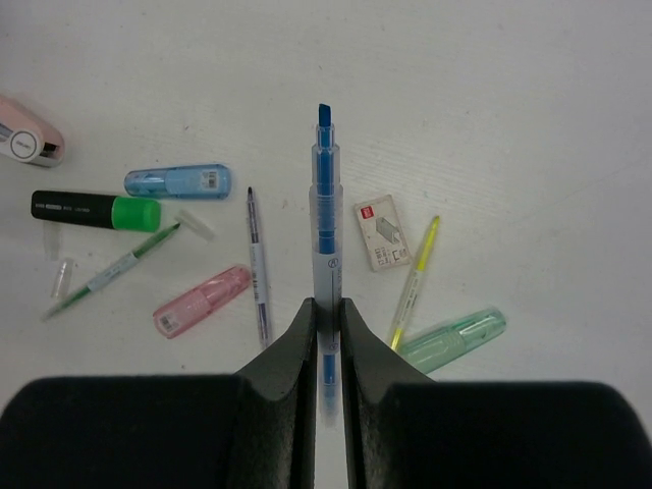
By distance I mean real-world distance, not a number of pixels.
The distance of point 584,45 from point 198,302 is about thirty-six centimetres.
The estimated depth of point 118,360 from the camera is thirty-four centimetres.
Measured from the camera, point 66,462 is three centimetres away.
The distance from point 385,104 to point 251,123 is eleven centimetres.
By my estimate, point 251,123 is thirty-two centimetres from the camera.
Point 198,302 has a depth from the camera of thirty-two centimetres.
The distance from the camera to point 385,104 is thirty-one centimetres.
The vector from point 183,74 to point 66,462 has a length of thirty-five centimetres.
